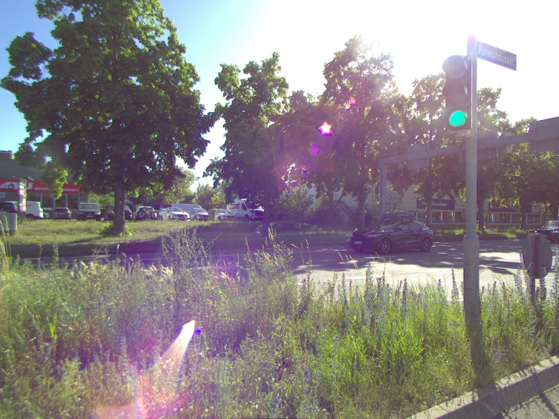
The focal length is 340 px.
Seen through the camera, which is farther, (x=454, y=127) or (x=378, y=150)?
(x=378, y=150)

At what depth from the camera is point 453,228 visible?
3746cm

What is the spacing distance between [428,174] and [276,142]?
21202mm

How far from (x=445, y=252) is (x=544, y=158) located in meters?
43.3

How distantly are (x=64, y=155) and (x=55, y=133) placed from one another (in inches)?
56.1

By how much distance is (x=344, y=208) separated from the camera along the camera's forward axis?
46389 millimetres

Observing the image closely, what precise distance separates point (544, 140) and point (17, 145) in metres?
29.3

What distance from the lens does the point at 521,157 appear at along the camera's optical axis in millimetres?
45404

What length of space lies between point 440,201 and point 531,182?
1128 cm

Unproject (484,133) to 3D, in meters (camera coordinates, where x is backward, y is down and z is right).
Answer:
(-20.58, -4.33, 12.10)

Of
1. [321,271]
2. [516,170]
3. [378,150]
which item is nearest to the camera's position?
[321,271]

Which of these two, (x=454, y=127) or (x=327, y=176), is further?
(x=327, y=176)

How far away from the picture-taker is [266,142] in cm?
2169

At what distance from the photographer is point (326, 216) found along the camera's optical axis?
37829mm

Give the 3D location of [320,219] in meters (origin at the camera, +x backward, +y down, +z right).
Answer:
(-37.67, 1.04, 4.45)

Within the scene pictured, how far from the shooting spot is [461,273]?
13.2 ft

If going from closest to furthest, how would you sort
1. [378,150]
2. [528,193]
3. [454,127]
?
1. [454,127]
2. [378,150]
3. [528,193]

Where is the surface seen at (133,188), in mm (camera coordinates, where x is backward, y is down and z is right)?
(-21437, -1304, -9173)

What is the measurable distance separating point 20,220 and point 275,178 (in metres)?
18.0

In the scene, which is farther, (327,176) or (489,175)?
(489,175)

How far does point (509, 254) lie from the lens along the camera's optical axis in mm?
14636

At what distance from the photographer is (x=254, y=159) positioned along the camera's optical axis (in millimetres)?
20508

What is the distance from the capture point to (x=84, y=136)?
2067 centimetres
